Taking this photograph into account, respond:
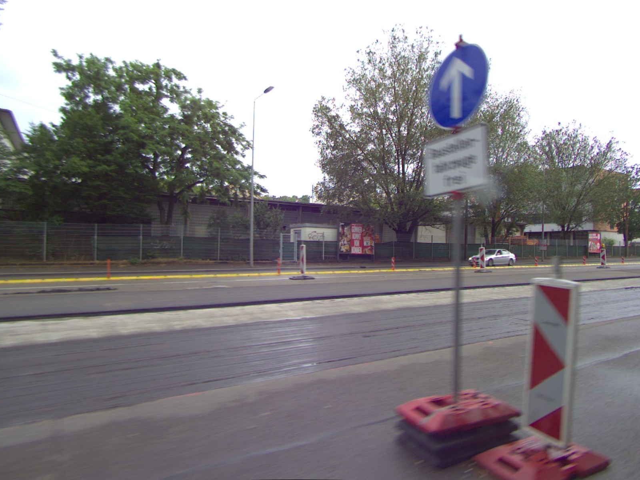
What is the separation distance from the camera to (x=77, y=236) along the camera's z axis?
24684 millimetres

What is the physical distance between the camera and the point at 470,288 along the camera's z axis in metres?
12.8

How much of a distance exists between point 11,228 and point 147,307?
2197 centimetres

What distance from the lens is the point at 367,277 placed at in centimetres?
1407

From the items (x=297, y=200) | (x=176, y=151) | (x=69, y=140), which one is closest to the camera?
(x=69, y=140)

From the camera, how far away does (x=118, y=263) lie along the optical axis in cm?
2244

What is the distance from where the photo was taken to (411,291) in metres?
11.6

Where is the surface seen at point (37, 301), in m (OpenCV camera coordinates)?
(-5.76, 1.19, 7.75)

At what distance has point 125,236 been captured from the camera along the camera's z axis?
23.5 meters

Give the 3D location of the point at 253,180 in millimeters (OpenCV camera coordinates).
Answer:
(-4564, -3867, 26597)

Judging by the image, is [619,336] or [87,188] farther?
[87,188]

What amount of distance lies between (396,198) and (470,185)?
3607cm

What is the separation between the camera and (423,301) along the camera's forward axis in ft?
32.5

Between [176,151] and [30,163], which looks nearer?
[30,163]

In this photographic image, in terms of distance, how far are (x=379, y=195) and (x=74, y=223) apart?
71.1 ft

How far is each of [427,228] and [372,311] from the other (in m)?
48.1

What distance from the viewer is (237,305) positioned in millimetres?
8619

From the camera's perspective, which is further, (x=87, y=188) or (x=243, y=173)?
(x=243, y=173)

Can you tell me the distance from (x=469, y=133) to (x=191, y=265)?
21735mm

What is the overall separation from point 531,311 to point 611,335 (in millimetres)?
5198

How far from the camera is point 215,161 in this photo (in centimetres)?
2349

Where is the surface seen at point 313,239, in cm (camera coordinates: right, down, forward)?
(-55, -5, 3128)

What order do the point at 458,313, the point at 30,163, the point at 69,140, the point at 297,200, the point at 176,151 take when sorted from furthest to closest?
the point at 297,200 → the point at 176,151 → the point at 69,140 → the point at 30,163 → the point at 458,313
